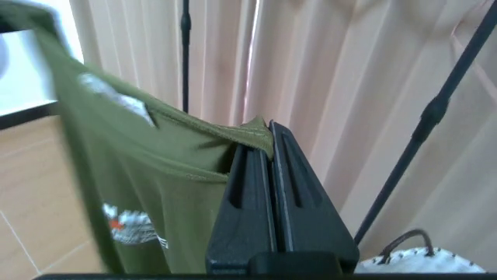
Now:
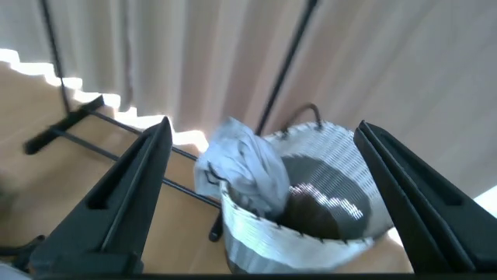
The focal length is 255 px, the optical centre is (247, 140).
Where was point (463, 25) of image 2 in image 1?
out of view
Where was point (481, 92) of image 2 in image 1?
out of view
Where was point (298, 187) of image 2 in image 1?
out of view
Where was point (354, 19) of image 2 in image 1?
[473, 138]
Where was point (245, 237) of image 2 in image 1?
out of view
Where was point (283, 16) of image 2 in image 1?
[386, 128]
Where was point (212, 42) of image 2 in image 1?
[311, 142]
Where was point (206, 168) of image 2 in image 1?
out of view
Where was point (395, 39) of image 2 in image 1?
out of view
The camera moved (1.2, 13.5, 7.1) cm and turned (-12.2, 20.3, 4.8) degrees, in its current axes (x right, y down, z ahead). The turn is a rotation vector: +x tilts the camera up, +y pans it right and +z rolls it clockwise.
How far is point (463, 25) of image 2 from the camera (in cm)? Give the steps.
In image 1: out of view, so can't triangulate
Depth ≈ 60.3 cm
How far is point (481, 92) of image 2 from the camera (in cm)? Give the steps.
In image 1: out of view, so can't triangulate
Depth ≈ 68.3 cm
